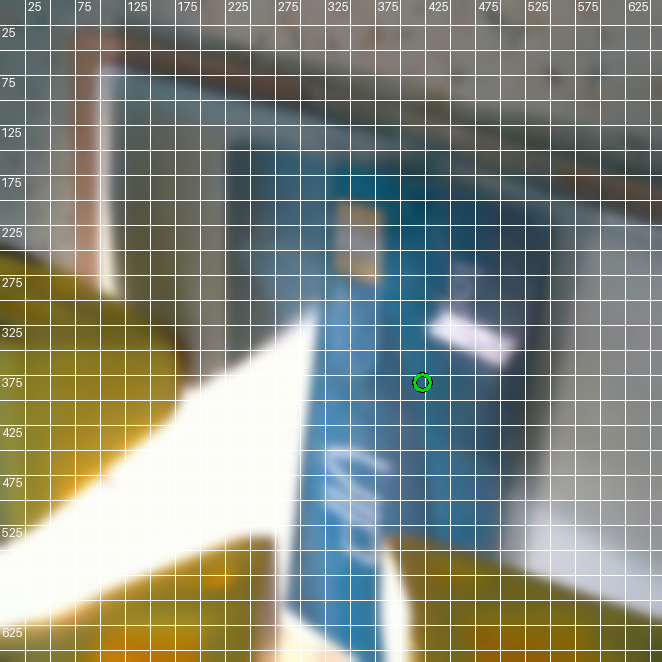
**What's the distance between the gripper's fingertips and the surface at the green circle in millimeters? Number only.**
30

